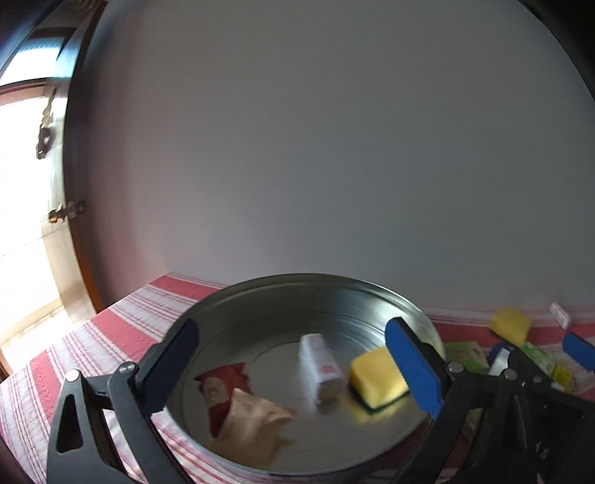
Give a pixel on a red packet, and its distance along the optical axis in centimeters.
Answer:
[219, 387], 17.2 centimeters

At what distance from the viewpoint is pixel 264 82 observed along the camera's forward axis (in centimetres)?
29.1

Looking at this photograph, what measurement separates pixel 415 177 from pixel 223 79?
36.0 cm

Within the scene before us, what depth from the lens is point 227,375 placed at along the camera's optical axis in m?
0.185

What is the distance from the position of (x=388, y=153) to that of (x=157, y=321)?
436mm

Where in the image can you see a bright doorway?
(26, 223)

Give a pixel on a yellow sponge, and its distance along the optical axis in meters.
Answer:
(375,376), 0.178 meters

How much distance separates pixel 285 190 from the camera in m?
0.347

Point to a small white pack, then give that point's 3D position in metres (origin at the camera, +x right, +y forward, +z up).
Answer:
(319,365), at (0.026, 0.193, -0.102)

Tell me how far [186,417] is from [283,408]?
89mm

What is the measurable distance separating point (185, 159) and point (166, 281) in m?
0.273

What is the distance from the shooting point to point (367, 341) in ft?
0.818

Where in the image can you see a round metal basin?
(316, 283)

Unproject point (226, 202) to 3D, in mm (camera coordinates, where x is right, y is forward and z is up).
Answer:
(-115, 391, 92)

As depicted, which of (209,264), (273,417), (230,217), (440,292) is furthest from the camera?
(209,264)

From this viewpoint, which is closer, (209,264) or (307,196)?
(307,196)

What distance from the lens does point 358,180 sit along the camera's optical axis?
30.2cm

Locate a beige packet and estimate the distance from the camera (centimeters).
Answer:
[253,420], 13.5 centimeters

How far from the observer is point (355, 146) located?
28.7cm

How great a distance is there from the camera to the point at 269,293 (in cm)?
31.5

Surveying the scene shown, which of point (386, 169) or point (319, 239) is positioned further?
point (319, 239)

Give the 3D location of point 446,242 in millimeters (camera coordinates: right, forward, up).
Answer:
(230, 282, 17)

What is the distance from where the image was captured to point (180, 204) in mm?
430
